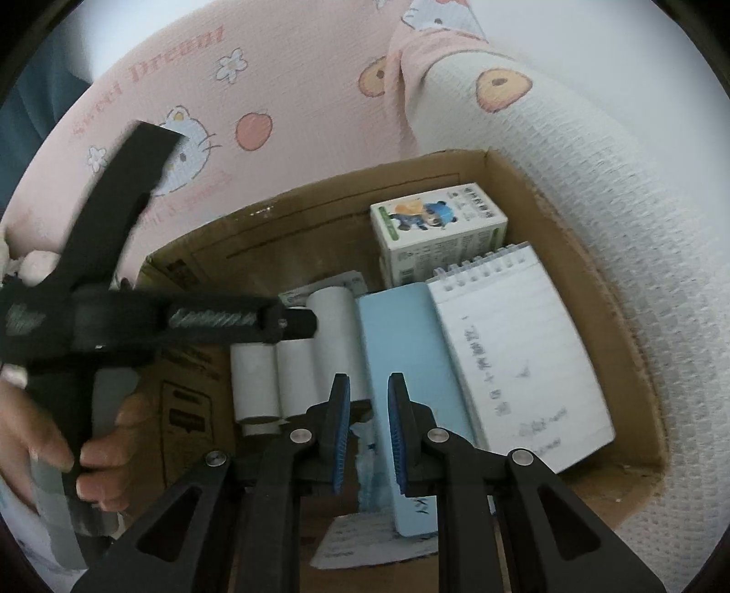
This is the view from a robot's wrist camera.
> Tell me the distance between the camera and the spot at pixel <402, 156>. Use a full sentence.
The camera sees the spot at pixel <402, 156> at a depth of 37.9cm.
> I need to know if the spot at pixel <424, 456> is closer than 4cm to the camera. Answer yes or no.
No.
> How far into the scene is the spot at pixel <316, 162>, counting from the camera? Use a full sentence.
Looking through the camera, the spot at pixel <316, 162> is about 40.9cm away.
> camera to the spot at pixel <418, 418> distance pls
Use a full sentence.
Measured from the camera, the spot at pixel <418, 418> is 8.8cm away.
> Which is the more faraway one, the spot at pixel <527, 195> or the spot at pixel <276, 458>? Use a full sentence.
In terms of distance to the camera, between the spot at pixel <527, 195> and the spot at pixel <276, 458> the larger belongs to the spot at pixel <527, 195>.
